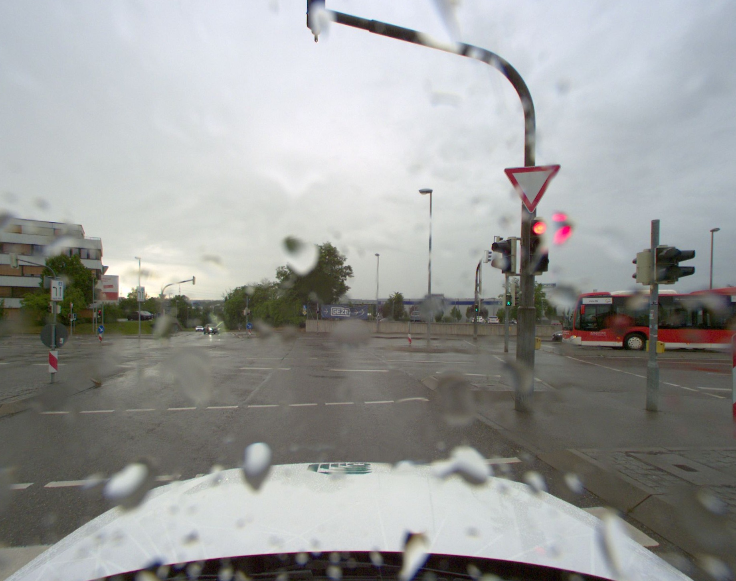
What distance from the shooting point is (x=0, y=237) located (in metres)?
52.0

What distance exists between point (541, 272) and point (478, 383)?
2.97 meters

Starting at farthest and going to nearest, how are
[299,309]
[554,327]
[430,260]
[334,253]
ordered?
[299,309] > [334,253] > [554,327] > [430,260]

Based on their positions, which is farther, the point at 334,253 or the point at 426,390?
the point at 334,253

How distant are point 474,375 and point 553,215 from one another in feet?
17.2

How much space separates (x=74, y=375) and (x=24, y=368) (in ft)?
3.11

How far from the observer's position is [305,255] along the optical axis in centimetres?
5369

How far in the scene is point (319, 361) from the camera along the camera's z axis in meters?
13.8

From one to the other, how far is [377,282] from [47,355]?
32847 mm

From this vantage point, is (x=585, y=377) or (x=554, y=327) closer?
(x=585, y=377)

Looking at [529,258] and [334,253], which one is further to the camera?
[334,253]

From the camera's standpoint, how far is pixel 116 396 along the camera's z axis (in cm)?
750

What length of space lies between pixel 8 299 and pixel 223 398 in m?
67.2

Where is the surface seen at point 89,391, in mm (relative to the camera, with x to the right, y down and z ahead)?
(-6544, 2332, 8373)

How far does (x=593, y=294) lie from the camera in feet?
68.5

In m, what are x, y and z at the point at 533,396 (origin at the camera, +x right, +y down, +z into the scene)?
(3.14, 2.02, 7.65)

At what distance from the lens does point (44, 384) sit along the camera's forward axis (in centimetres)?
799

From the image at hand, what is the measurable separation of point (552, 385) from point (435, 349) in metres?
9.77

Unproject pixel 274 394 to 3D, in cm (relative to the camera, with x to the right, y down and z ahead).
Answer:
(-191, 208, 753)

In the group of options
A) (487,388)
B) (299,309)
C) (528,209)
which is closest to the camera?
(528,209)

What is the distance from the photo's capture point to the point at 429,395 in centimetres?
746

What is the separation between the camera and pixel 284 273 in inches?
2269

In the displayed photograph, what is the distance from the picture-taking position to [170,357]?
16214mm
